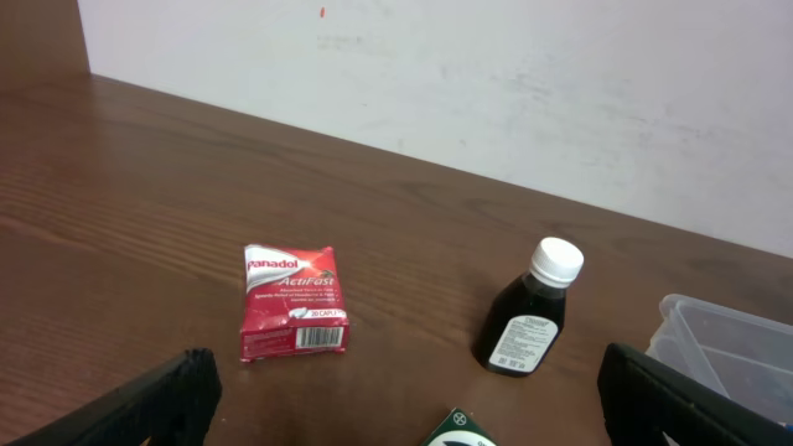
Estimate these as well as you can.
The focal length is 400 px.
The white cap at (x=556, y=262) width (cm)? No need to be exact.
3 cm.
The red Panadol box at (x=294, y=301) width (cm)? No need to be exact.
7 cm.
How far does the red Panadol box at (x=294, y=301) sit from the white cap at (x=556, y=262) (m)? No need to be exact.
0.18 m.
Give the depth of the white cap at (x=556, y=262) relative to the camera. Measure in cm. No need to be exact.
25 cm.
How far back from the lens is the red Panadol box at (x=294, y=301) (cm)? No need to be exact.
27 cm.
